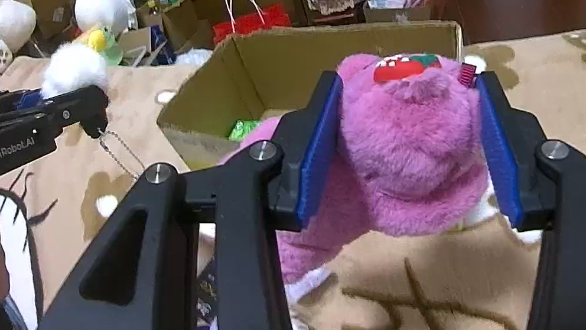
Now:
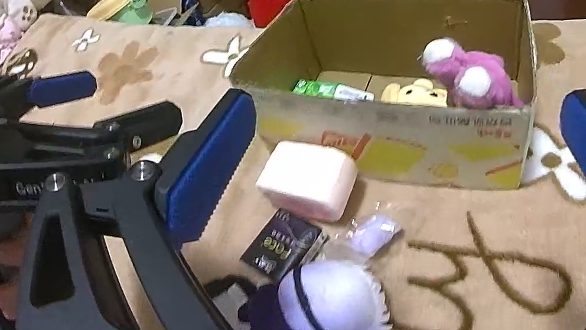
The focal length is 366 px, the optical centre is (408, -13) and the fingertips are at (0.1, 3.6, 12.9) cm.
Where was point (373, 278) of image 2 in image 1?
[300, 324]
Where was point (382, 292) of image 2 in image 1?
out of view
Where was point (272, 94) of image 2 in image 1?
[194, 137]
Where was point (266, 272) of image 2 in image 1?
[202, 314]
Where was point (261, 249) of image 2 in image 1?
[199, 293]
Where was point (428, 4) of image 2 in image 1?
[356, 36]
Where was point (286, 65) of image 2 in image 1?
[222, 106]
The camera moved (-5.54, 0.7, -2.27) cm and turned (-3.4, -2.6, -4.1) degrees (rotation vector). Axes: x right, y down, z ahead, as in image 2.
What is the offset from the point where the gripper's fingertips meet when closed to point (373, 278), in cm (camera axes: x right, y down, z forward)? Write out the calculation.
Match in image 1: (300, 324)
Lens distortion: too large to triangulate
Depth by eye ≈ 19.4 cm
Right of the camera ≈ -2.4 cm
Down from the camera ≈ 20.2 cm
From the fingertips = (right, down, depth) − fingertips = (-2.4, 20.2, 19.4) − (0.1, 3.6, 12.9) = (-2.5, 16.6, 6.5) cm
Is that point where the fingertips would close? no
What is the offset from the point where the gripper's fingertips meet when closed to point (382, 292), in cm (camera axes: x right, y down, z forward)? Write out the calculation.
Match in image 1: out of view, so can't triangulate
Depth by eye ≈ 18.7 cm
Right of the camera ≈ -1.8 cm
Down from the camera ≈ 21.1 cm
From the fingertips = (right, down, depth) − fingertips = (-1.8, 21.1, 18.7) − (0.1, 3.6, 12.9) = (-1.9, 17.5, 5.8) cm
Is that point where the fingertips would close? no
